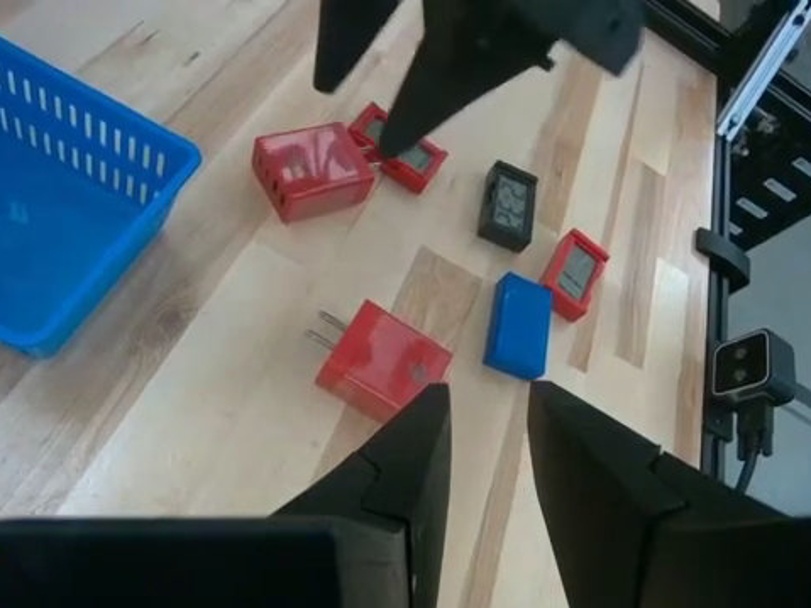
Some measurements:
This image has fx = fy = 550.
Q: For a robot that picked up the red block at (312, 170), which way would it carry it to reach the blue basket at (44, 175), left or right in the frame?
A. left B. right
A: A
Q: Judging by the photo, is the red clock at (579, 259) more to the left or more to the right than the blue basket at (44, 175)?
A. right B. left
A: A
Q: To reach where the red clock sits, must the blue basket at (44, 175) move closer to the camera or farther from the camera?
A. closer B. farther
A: B
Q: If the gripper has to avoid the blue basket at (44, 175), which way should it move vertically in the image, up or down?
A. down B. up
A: A
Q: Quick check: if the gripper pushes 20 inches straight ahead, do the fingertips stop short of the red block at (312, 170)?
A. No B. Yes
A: A
